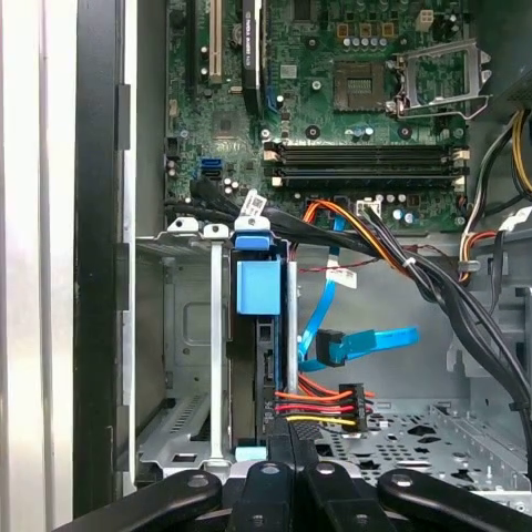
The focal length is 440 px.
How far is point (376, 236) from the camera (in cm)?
30.7
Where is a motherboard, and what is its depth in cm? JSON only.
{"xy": [282, 85], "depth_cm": 36.0}
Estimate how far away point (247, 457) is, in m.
0.208
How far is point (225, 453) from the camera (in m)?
0.217
